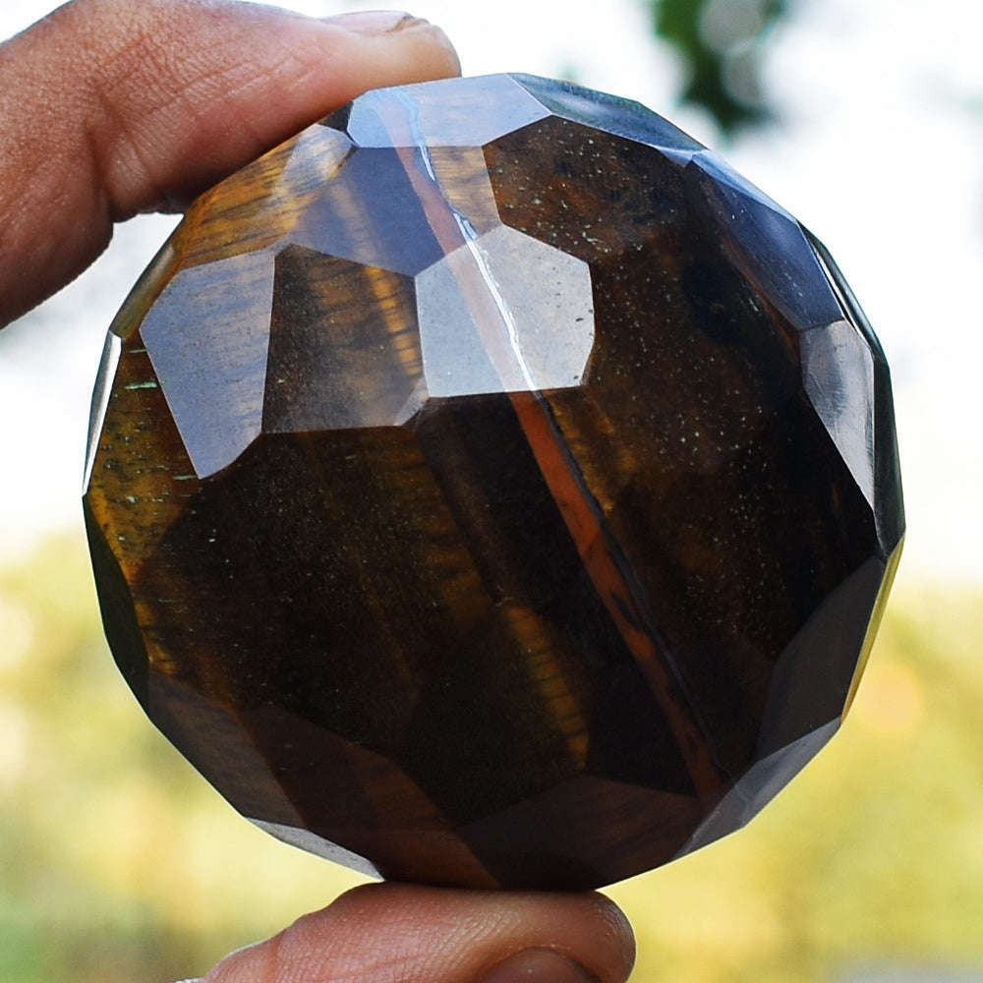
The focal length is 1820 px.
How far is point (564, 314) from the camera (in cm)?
13.0
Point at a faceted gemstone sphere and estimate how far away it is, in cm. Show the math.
Location: (491, 489)
Edge pixels: (149, 270), (839, 713)
Apparent size = sqrt((839 - 149)**2 + (713 - 270)**2) = 820 px
Actual size ~ 6.0 cm
Depth = focal length * actual size / apparent size = 1820 * 6.0 / 820 = 13.3 cm
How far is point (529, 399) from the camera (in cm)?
12.8
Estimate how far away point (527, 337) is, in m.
0.13
